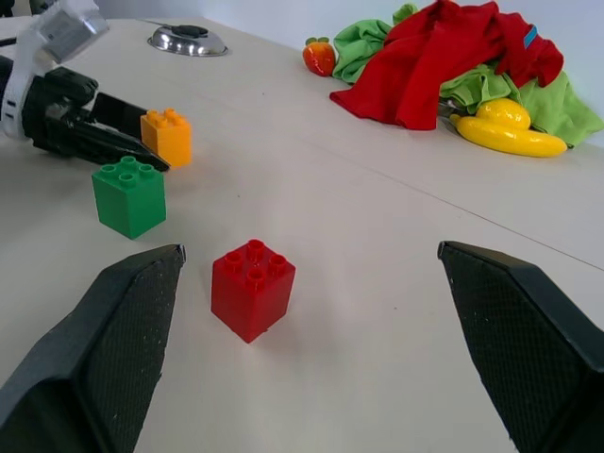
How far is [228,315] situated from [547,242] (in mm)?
289

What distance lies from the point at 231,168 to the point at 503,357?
11.72 inches

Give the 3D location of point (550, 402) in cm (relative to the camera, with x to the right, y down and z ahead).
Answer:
(4.3, 3.0, 6.2)

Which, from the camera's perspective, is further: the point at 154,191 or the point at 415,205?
the point at 415,205

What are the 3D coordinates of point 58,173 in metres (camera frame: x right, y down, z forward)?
(-0.188, -0.040, 0.291)

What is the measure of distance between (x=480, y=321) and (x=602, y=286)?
284 millimetres

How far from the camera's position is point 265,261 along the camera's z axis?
200 millimetres

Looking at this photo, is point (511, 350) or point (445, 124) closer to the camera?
point (511, 350)

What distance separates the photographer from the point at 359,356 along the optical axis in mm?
201

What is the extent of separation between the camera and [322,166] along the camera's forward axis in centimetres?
37.6

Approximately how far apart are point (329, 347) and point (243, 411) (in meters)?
0.058

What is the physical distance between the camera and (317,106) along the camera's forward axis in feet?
1.713

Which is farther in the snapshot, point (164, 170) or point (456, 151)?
point (456, 151)

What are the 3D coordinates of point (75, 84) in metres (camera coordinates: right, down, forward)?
(-0.165, -0.104, 0.273)

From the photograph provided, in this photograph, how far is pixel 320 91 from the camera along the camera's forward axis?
1.904 ft

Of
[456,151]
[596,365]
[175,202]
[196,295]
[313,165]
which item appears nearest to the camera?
[596,365]

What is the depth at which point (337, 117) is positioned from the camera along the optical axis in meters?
0.500

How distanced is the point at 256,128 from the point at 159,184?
19.9 centimetres

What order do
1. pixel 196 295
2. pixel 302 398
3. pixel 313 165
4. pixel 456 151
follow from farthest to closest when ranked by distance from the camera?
1. pixel 456 151
2. pixel 313 165
3. pixel 196 295
4. pixel 302 398

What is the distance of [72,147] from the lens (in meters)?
0.279

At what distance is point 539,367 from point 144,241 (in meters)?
0.235

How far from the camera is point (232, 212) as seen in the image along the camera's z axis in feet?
0.947

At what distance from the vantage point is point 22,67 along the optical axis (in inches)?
10.06
